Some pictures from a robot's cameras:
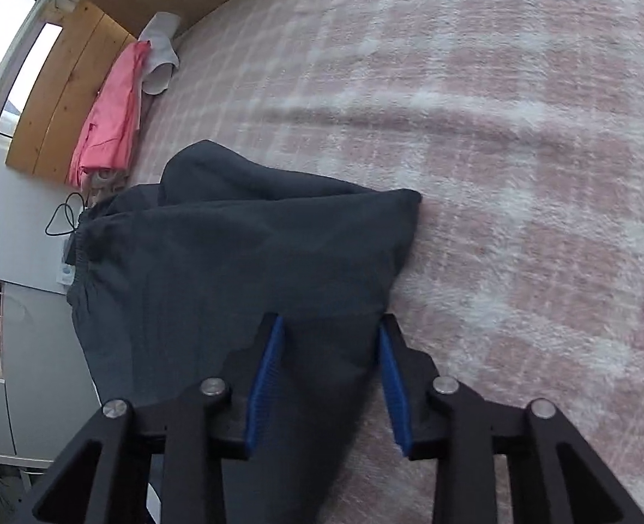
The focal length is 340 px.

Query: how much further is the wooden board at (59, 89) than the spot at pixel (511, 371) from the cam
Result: ~40.3 cm
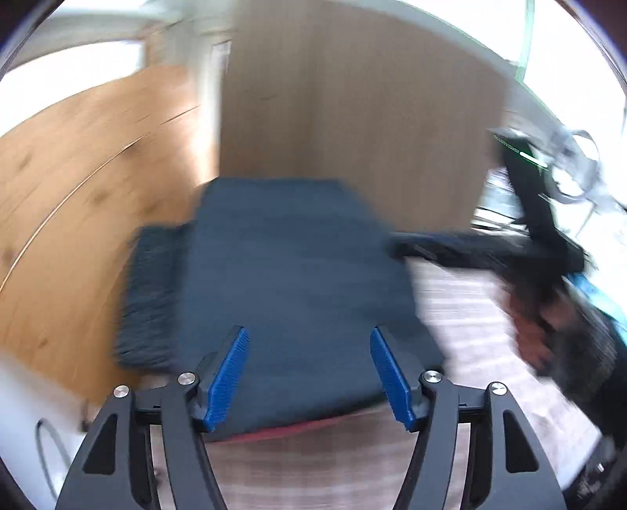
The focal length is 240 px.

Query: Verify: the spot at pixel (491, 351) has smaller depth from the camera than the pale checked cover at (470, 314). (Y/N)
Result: Y
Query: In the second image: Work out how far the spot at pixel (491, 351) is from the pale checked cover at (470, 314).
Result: ~7.0 cm
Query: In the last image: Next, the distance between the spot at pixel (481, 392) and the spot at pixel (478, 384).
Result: ~25.2 cm
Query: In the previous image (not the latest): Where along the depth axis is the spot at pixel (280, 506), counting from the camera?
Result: ~11.9 cm
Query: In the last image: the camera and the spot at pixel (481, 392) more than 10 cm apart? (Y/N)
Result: N
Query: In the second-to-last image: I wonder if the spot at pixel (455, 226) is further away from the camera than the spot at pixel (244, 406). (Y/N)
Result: Y
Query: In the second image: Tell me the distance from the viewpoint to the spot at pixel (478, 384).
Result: ~22.8 cm
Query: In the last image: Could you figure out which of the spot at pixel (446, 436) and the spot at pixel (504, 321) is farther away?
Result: the spot at pixel (504, 321)
